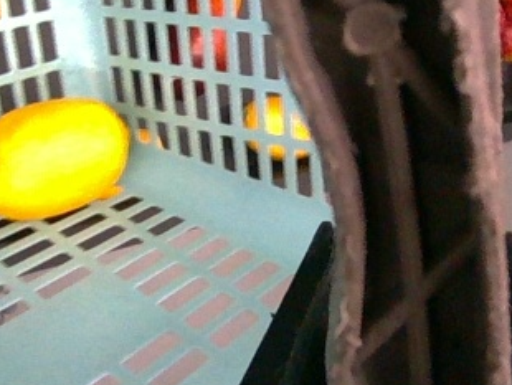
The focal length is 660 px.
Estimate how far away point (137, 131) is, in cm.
36.0
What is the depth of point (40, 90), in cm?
33.7
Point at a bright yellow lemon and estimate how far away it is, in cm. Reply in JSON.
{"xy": [48, 161], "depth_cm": 31.0}
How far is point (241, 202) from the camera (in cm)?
32.1
